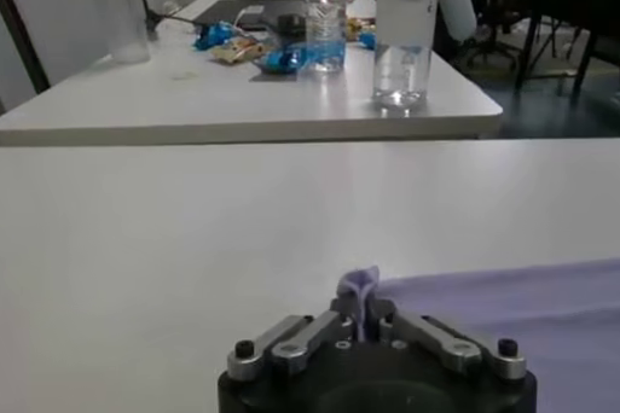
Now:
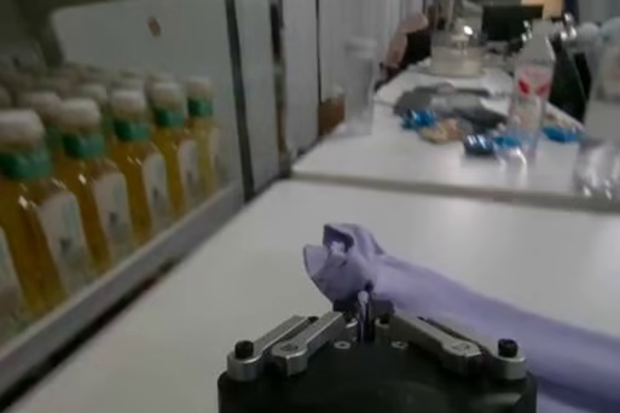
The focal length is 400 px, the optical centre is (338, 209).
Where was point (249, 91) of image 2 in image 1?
[28, 11]
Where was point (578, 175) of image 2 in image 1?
[376, 93]
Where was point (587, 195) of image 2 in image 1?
[385, 116]
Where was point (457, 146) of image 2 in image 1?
[253, 67]
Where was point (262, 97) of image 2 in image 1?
[55, 19]
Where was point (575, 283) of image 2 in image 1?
[329, 257]
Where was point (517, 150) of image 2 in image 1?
[318, 66]
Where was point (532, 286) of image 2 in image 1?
[266, 277]
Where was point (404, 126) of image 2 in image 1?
[195, 45]
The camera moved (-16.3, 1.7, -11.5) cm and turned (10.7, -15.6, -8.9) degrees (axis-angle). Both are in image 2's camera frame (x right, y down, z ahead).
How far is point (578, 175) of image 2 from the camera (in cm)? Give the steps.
Same point in image 1: (376, 93)
Lens distortion: small
Without the rotation = (376, 93) rotated by (-10.7, 15.6, 8.9) degrees = (501, 182)
Shift in x = 501 - 578 = -77 px
Pixels from centre = 501 - 338 = 163 px
Depth = (focal length * move right - pixels from centre * move ahead) / shift = (400 * (-16.3) - 163 * (-11.5)) / (-77) = (-6520 - (-1874.5)) / (-77) = -4645.5 / (-77) = 60.3 cm
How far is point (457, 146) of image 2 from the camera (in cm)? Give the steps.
Same point in image 1: (253, 67)
Lens distortion: small
Without the rotation = (253, 67) rotated by (-10.7, 15.6, 8.9) degrees = (380, 146)
Shift in x = 380 - 457 = -77 px
Pixels from centre = 380 - 338 = 42 px
Depth = (focal length * move right - pixels from centre * move ahead) / shift = (400 * (-16.3) - 42 * (-11.5)) / (-77) = (-6520 - (-483)) / (-77) = -6037 / (-77) = 78.4 cm
